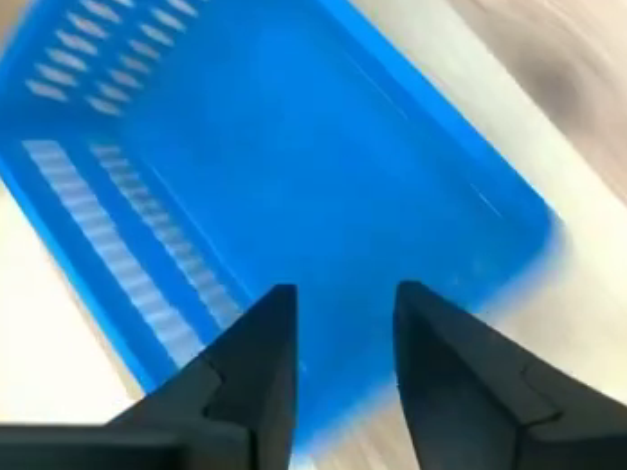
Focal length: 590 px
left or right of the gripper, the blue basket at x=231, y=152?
Left.
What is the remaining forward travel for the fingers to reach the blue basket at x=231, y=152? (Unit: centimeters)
10.6 centimeters.
